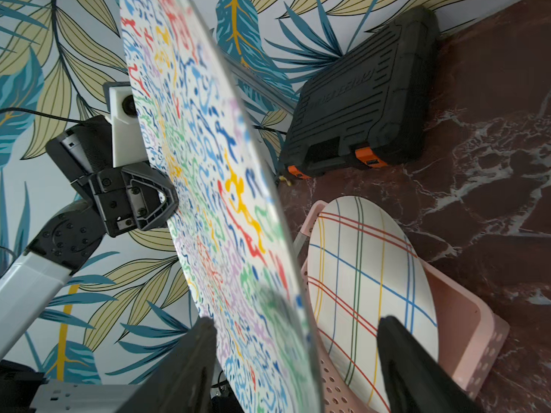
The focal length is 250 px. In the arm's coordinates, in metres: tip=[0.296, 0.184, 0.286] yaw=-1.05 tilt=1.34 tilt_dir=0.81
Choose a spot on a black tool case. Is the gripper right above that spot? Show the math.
Black tool case: at (362, 109)
Spot straight below the gripper: (530, 391)
Gap right in the picture ≈ -0.036 m
Gap up in the picture ≈ 0.381 m
Picture right, in the arm's axes = (cos(yaw), sin(yaw)) = (cos(-1.05), sin(-1.05)) = (0.498, -0.867)
Picture up, in the arm's axes = (-sin(yaw), cos(yaw)) = (0.867, 0.498)
Move = gap right · picture right + gap up · picture up = -0.036 · (0.498, -0.867) + 0.381 · (0.867, 0.498) = (0.312, 0.221) m
Target = tip + move = (0.296, 0.184) + (0.312, 0.221) = (0.608, 0.405) m
Length of the move = √(0.312² + 0.221²) = 0.382 m
Lined up (within 0.02 m)? 0.382 ≥ 0.02, so no
